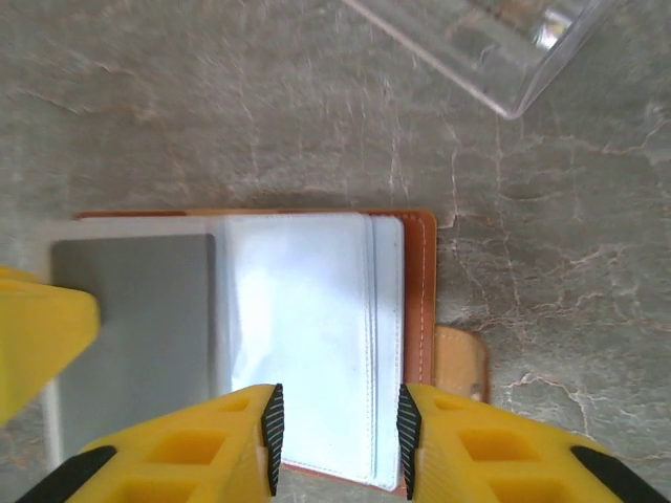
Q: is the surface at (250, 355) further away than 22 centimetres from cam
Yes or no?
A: No.
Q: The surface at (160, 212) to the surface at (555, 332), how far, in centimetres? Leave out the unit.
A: 16.4
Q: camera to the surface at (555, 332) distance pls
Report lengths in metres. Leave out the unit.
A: 0.132
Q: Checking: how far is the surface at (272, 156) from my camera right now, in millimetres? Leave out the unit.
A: 163
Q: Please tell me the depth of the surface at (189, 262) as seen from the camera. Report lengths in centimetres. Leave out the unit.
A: 15.7
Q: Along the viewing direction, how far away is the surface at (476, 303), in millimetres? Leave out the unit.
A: 140
